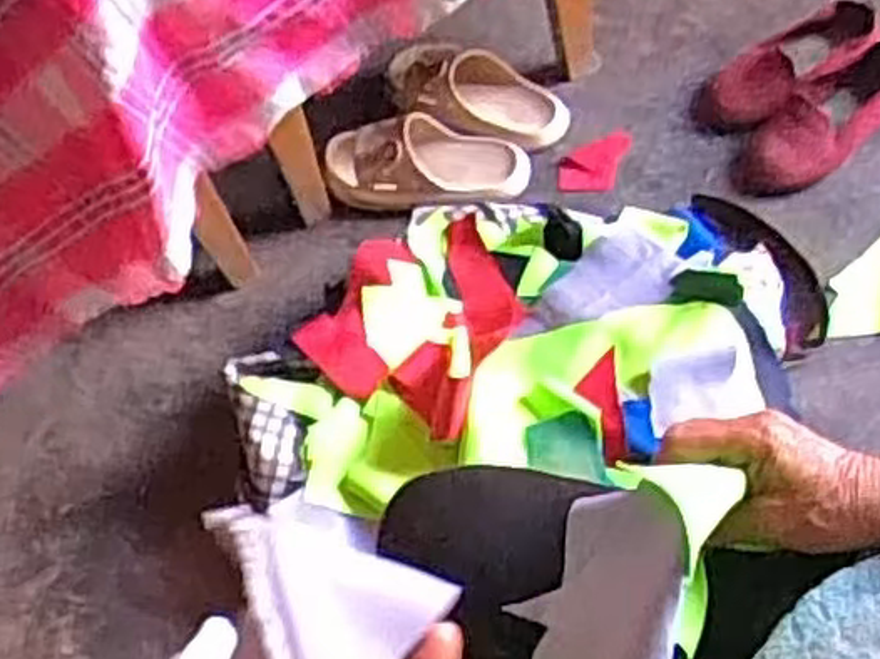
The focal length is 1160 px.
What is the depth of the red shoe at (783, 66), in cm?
130.4
